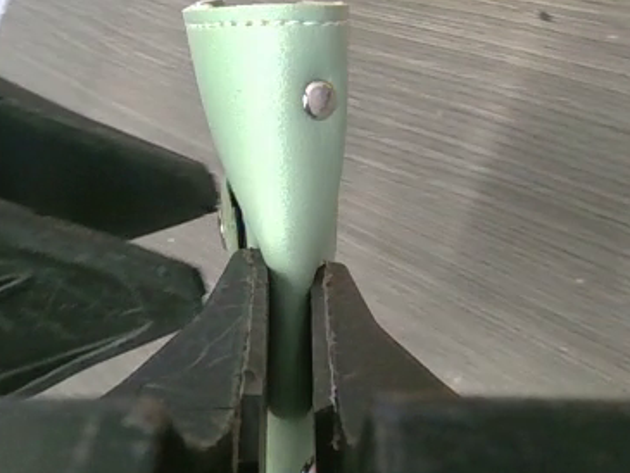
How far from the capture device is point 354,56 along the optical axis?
1.192ft

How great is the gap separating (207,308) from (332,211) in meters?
0.030

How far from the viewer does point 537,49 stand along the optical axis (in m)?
0.305

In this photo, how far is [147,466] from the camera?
0.043m

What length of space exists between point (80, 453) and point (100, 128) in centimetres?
17.0

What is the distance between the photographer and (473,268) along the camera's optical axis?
0.306m

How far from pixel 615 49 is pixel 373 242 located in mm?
128

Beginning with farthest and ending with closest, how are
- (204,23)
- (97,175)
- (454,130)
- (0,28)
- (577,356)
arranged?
(0,28)
(454,130)
(577,356)
(97,175)
(204,23)

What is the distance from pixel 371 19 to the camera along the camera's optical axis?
360 mm

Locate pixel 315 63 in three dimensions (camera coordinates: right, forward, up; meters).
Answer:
(0.000, 0.122, 0.029)

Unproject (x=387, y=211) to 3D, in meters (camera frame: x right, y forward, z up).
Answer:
(0.032, 0.335, 0.012)

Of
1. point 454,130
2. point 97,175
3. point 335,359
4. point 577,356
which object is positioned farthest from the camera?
point 454,130

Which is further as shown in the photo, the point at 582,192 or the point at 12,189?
the point at 582,192

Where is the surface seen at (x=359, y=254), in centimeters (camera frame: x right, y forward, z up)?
(2.0, 34.0, -0.8)

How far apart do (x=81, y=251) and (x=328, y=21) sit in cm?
6.8

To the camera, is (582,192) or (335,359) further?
(582,192)

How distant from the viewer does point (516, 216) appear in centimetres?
29.8

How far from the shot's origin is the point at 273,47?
12.1 centimetres

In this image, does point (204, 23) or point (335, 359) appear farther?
point (204, 23)

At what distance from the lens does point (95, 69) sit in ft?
1.614

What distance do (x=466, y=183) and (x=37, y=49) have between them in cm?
37.4

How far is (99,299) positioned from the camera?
0.506 ft

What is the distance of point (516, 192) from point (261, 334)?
212 millimetres
